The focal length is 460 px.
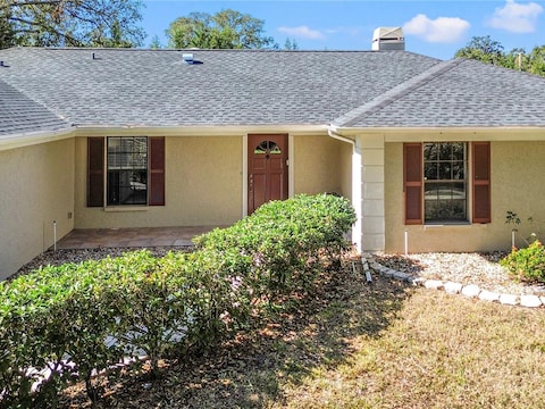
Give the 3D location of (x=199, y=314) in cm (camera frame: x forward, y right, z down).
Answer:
(450, -71, 106)

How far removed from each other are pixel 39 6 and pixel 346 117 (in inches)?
990

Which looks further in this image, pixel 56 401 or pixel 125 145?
pixel 125 145

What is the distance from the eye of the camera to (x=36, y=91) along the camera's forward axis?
1195cm

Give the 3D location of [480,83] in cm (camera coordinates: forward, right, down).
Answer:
(1028, 476, -276)

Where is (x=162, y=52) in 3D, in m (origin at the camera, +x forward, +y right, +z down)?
(15.26, -3.57, -4.97)

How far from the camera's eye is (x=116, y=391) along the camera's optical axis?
4.25m

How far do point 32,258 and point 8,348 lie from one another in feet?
20.5

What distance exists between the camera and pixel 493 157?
8.64 meters

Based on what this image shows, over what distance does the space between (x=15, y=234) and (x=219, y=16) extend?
133ft

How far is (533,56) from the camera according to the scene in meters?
40.1

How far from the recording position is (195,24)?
42.9 metres

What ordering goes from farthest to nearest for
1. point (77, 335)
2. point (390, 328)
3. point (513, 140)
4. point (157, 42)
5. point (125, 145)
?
point (157, 42) → point (125, 145) → point (513, 140) → point (390, 328) → point (77, 335)

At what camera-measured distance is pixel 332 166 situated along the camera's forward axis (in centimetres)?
1202

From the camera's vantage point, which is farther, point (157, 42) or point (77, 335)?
point (157, 42)

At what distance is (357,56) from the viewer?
15.1 meters

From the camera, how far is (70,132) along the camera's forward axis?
9909 millimetres

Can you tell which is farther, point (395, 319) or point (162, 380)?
point (395, 319)

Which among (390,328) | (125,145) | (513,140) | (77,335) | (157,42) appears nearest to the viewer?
(77,335)

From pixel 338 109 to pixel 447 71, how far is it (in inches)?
112

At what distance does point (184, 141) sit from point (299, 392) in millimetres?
8696

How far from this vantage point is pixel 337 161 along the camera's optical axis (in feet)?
39.4

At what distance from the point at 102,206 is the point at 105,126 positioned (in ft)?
7.58
